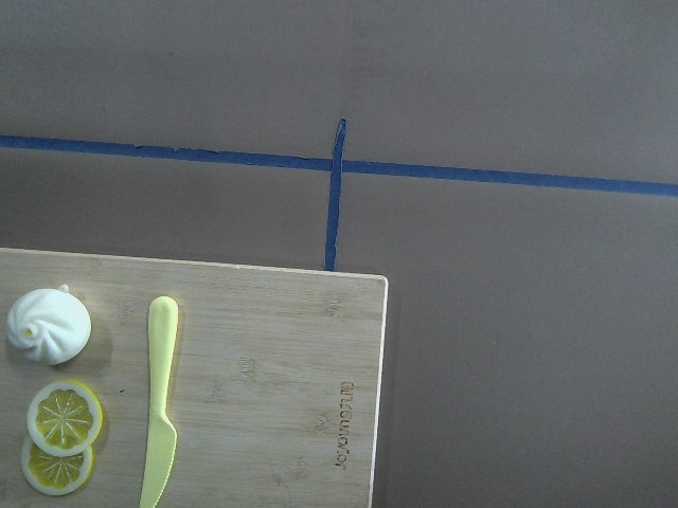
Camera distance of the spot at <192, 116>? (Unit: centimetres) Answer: ~40.6 centimeters
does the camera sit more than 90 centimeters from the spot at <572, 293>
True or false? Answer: false
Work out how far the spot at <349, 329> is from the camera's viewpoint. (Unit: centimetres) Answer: ~39.0 centimeters
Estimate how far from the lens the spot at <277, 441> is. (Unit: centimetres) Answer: ~39.2 centimeters
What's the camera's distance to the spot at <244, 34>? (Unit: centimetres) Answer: ~40.5 centimeters
